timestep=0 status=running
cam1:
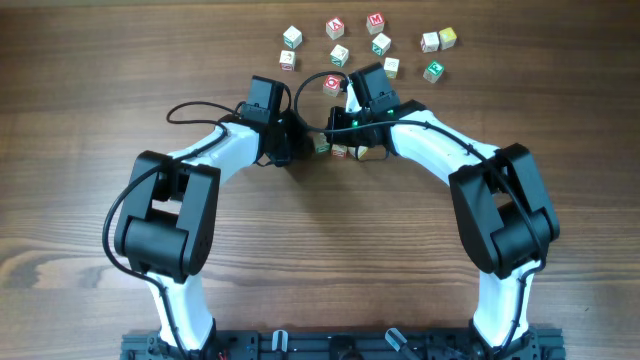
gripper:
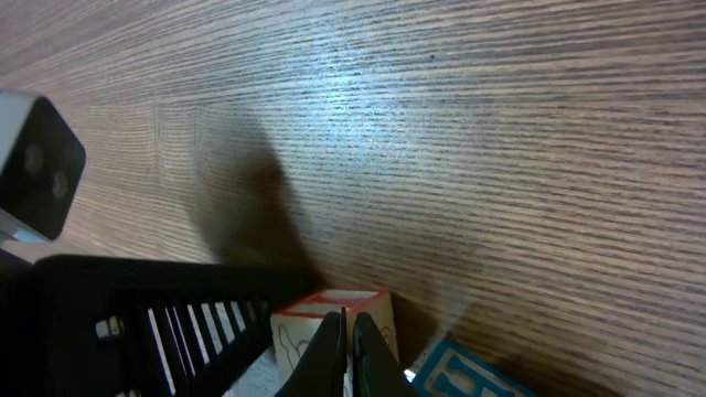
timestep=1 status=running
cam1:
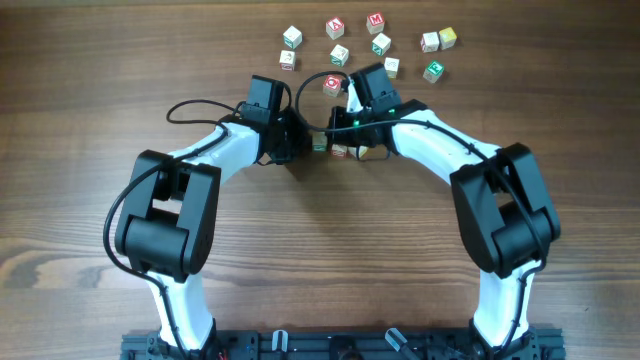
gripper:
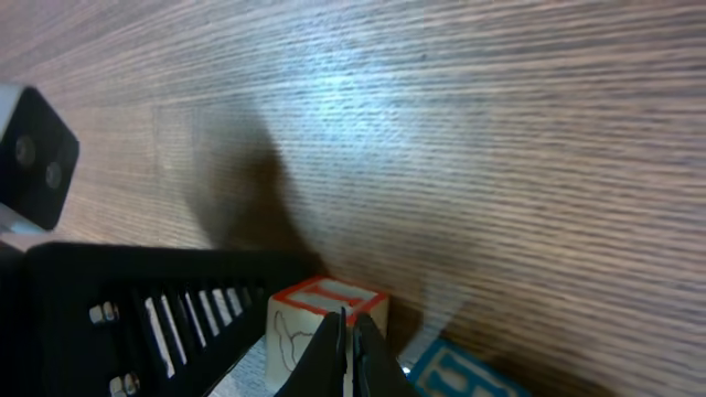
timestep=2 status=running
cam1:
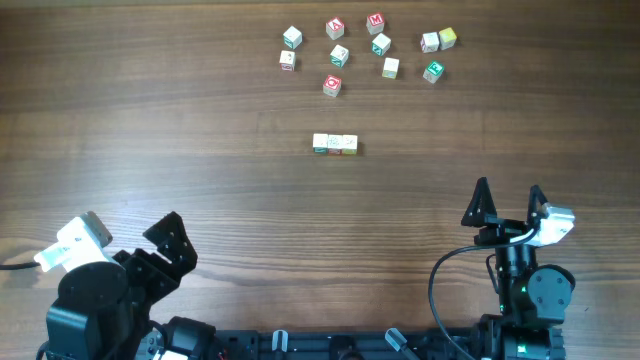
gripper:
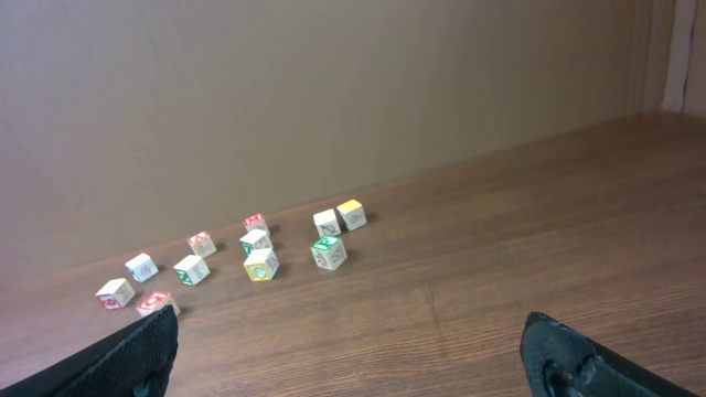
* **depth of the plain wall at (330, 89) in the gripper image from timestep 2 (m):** 0.56
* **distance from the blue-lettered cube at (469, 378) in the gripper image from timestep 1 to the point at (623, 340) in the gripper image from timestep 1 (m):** 0.04
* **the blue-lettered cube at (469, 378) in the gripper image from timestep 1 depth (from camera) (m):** 0.10
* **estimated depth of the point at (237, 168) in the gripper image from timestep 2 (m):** 0.61
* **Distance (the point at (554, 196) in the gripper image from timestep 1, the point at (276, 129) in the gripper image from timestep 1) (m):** 0.10
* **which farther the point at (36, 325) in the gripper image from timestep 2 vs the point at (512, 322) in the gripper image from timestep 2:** point at (36, 325) in the gripper image from timestep 2
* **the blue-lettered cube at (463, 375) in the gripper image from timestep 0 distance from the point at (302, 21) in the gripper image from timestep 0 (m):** 0.13
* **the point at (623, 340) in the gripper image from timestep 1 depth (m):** 0.09
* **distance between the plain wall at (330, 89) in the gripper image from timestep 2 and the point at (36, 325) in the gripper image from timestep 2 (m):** 0.56
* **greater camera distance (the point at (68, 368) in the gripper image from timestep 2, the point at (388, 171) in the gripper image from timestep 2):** point at (388, 171) in the gripper image from timestep 2
